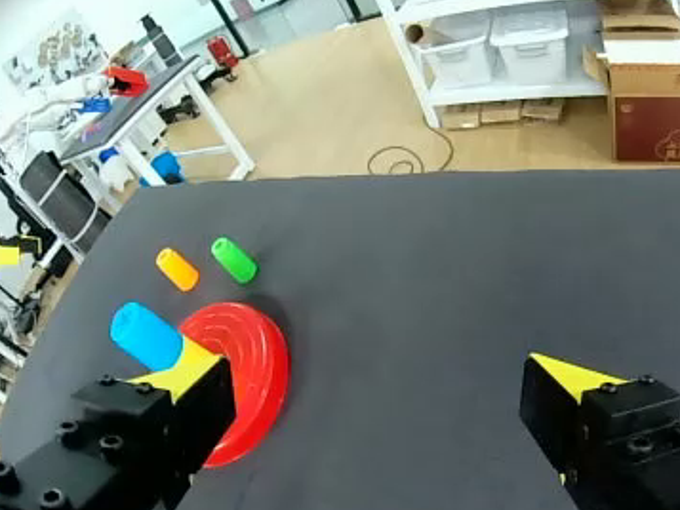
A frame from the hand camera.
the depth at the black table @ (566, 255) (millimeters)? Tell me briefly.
From the lens, the black table @ (566, 255) is about 292 millimeters away.
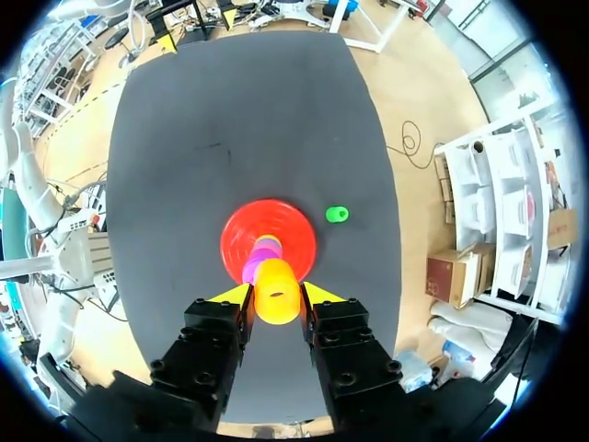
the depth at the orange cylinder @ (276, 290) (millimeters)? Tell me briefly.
From the lens, the orange cylinder @ (276, 290) is about 104 millimeters away.
